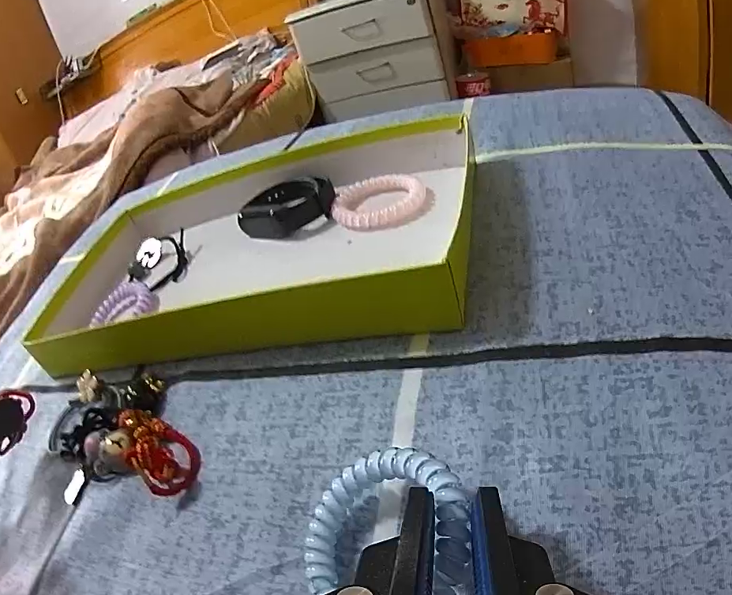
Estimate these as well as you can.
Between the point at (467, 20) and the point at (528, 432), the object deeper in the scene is the point at (467, 20).
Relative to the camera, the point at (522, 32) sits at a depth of 134.4 centimetres.
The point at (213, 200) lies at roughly 34.5 centimetres from the camera.
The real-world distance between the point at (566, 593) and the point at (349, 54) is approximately 141.5 centimetres.
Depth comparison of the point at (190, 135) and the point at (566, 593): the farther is the point at (190, 135).
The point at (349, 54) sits 126.5 centimetres from the camera.
